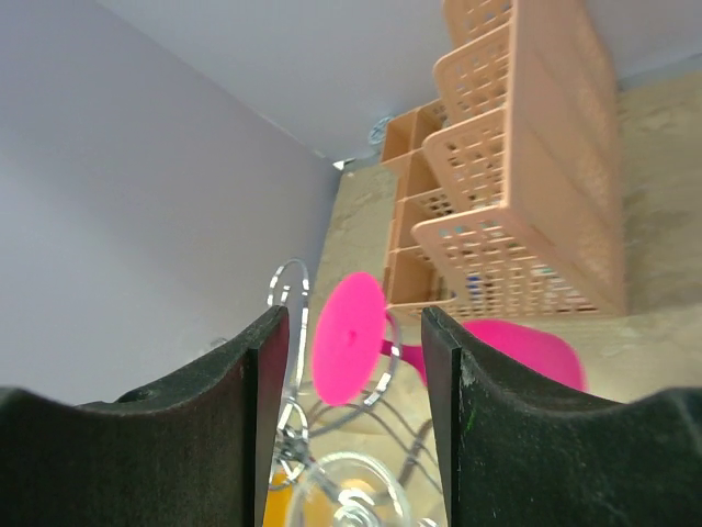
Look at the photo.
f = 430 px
### How far apart, point to point, are the point at [346, 240] and the point at [102, 260]? Answer in m. Roughly is fine. Tell me briefly.
The straight-line distance between the point at [346, 240] and the point at [102, 260] is 0.41 m.

### quick q: the point at [102, 260] farther from cam than the point at [346, 240]?
No.

### How far does the camera sit from the point at [437, 183]? Answer in m. Roughly is fine. Tell me briefly.
The range from the camera to the point at [437, 183] is 0.66 m.

### What is the Euclidean distance between the point at [247, 74] and the point at [207, 225]? Answer in m. Roughly is fine. Tell me briefly.
The distance from the point at [247, 74] to the point at [207, 225] is 0.27 m.

### The point at [247, 74] is less than 0.94 m from camera, true?
Yes.

